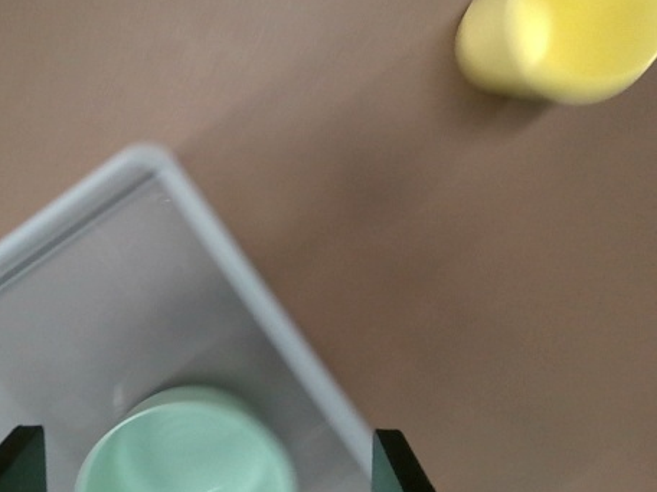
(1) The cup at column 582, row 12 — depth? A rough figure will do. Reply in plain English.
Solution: The depth is 29 cm.
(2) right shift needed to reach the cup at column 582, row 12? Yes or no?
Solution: yes
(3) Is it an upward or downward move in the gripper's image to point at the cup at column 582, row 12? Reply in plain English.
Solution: Up, in its own frame.
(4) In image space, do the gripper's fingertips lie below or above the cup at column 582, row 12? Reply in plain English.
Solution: In the 2D image, the gripper's fingertips are below the cup at column 582, row 12.
